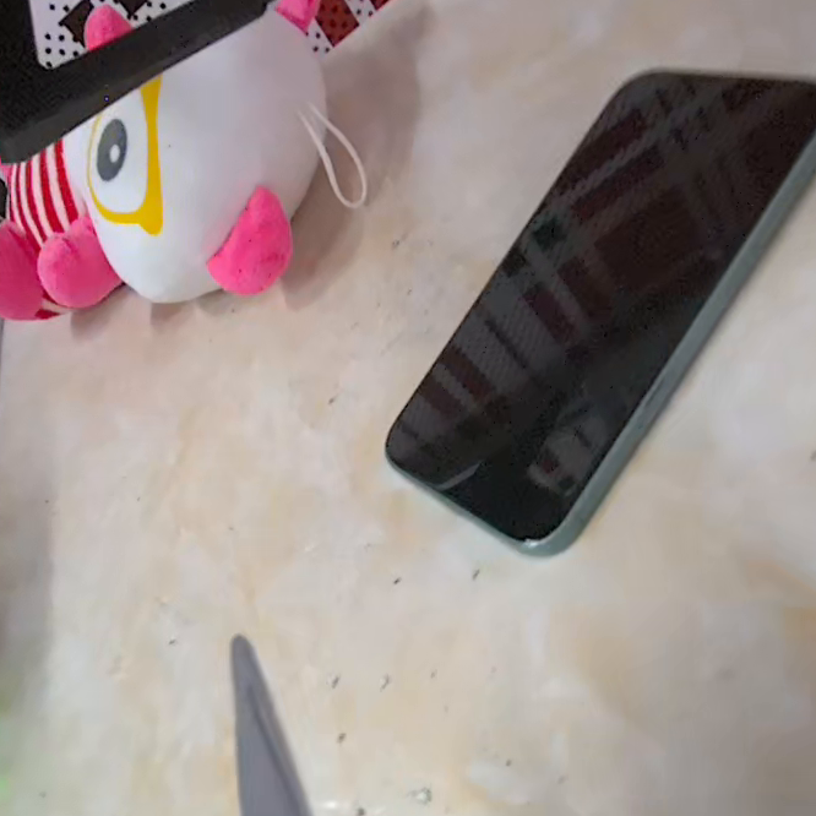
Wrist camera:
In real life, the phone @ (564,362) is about 14.6 cm long.
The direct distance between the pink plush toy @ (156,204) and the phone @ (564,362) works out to 16.5 cm.
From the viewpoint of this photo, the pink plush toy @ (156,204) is 31.1 cm away.
